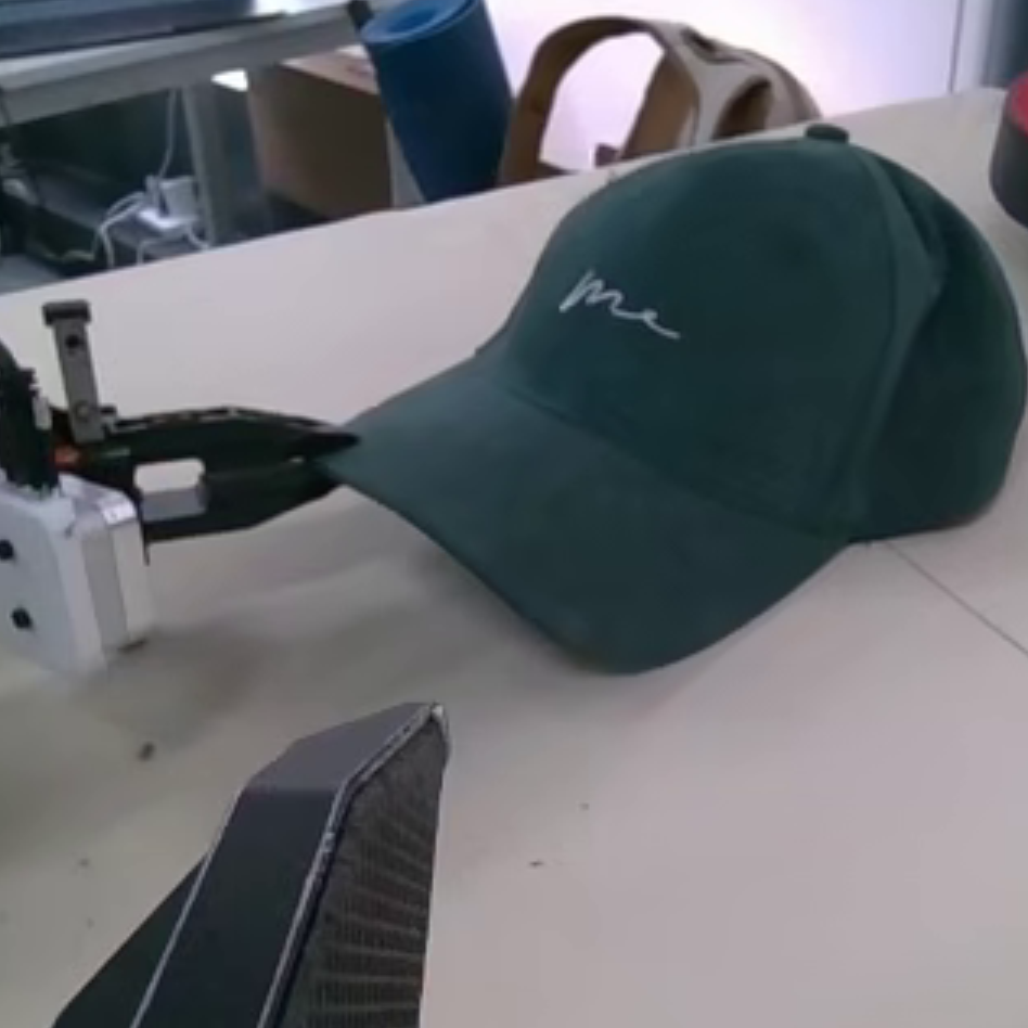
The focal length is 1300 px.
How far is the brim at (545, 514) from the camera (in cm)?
45.0
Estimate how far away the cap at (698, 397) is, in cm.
47.1
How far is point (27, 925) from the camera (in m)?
0.351
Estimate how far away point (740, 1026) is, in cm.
31.7
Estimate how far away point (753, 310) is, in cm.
44.7
